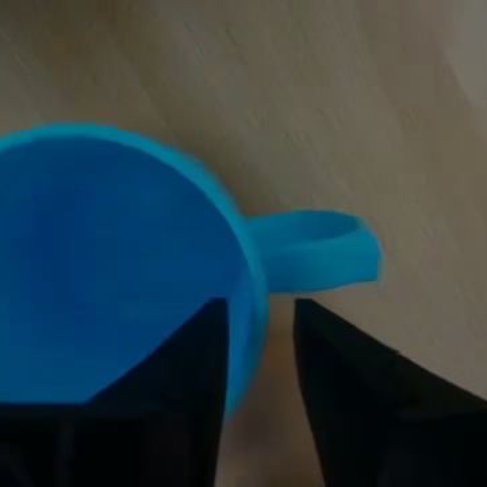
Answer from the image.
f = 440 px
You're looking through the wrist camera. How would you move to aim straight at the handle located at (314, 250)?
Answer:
right 1.1cm and up 1.8cm
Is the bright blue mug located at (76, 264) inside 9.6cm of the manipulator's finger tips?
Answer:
yes
